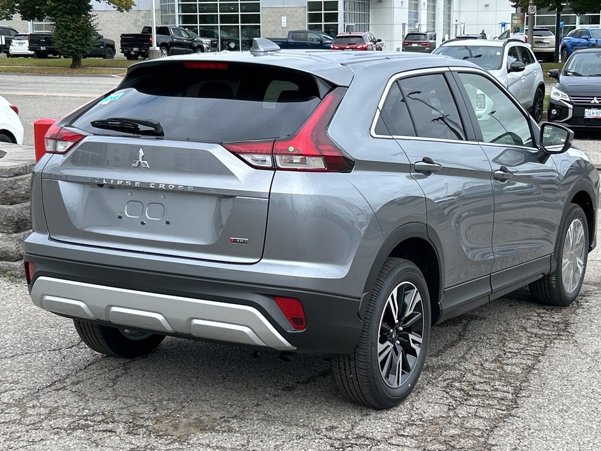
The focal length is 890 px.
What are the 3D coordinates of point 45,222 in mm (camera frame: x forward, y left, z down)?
(4385, 1259, -17)

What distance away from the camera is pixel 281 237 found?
152 inches

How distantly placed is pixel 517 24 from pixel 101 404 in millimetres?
40406

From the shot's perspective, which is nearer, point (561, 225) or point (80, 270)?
point (80, 270)

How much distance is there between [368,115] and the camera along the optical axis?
4.24 meters

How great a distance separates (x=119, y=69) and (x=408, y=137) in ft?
121

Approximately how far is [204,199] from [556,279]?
3.15 metres

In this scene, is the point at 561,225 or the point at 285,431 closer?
the point at 285,431

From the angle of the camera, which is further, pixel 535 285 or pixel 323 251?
pixel 535 285

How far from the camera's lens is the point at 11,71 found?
1482 inches

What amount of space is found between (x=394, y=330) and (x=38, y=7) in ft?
136

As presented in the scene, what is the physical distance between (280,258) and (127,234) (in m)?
0.77

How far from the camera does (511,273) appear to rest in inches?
215

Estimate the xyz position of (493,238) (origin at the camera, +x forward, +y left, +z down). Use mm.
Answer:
(5140, -1117, 75)

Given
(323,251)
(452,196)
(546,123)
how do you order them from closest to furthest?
(323,251)
(452,196)
(546,123)

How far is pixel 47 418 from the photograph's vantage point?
14.2 ft

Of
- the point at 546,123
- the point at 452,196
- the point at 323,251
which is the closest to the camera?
the point at 323,251

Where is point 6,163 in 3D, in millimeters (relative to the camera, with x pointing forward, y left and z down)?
(6953, 2303, -483)

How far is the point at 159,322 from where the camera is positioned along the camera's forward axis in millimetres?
4030

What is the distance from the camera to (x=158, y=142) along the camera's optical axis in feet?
13.5

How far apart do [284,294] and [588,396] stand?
184 centimetres

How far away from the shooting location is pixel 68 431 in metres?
4.15

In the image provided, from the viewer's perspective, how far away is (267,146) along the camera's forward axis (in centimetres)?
391
